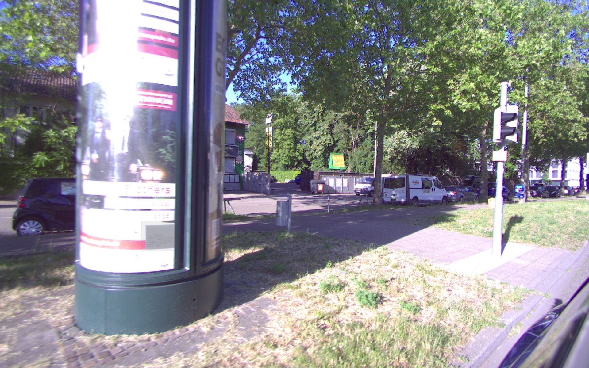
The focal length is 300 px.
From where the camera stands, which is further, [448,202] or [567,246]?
[448,202]

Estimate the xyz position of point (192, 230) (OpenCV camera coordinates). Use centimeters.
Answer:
(-264, 128, 817)

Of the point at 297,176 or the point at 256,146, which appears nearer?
the point at 297,176

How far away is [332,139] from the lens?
148 feet

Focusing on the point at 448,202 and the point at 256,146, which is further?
the point at 256,146

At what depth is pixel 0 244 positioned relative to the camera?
501cm

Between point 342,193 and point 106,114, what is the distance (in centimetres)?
2937

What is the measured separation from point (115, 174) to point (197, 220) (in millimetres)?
7186

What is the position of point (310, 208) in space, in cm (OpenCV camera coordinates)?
(111, 149, 1685)

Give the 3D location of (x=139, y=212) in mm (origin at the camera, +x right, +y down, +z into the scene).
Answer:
(-1392, 285, 2811)

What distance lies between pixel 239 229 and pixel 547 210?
14623 millimetres

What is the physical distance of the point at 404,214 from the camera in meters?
12.2

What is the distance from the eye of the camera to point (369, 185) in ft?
97.5

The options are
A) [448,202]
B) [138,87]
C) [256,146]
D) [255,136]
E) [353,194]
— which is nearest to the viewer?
[138,87]

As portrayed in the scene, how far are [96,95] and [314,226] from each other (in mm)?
6879

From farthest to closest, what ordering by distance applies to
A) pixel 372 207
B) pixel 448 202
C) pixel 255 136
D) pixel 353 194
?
pixel 255 136 > pixel 353 194 > pixel 448 202 > pixel 372 207

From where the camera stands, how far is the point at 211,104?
10.3 ft

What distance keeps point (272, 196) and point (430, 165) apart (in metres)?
32.9

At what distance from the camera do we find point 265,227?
8.72 m

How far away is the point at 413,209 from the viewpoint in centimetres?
1439

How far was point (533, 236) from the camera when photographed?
314 inches

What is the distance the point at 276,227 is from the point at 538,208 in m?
13.9

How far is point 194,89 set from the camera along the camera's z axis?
2.98 m
